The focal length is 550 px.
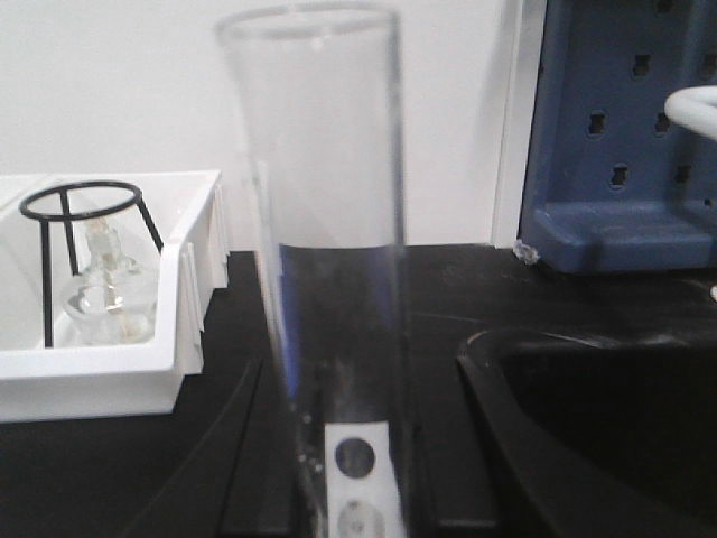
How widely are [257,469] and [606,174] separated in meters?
0.580

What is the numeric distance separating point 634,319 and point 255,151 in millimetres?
481

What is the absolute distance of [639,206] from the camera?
59.0cm

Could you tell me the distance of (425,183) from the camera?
1.990ft

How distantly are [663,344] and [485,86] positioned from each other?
292 millimetres

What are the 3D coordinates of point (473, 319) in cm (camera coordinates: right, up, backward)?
(10.0, -5.7, -48.9)

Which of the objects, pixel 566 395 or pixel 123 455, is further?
pixel 566 395

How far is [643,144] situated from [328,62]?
1.896 ft

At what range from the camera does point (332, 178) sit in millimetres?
83

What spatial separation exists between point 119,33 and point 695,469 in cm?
65.9

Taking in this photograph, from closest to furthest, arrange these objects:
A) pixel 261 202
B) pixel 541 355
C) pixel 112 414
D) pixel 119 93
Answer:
pixel 261 202 → pixel 112 414 → pixel 541 355 → pixel 119 93

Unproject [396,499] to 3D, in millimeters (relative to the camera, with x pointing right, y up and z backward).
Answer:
(6, -40, -91)

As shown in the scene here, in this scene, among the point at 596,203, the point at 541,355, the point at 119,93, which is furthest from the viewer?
the point at 596,203

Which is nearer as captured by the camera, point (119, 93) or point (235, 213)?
point (119, 93)

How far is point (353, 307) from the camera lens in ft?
0.291

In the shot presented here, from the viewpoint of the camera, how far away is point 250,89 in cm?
7.9

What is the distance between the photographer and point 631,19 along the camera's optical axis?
51.8 cm

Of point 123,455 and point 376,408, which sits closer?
point 376,408

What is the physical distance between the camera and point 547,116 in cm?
55.4

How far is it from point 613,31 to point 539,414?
1.164 feet

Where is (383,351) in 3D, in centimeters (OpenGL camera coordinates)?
(0.4, -1.6, -9.1)

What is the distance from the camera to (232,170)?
0.591 metres

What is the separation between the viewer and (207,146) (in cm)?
57.8
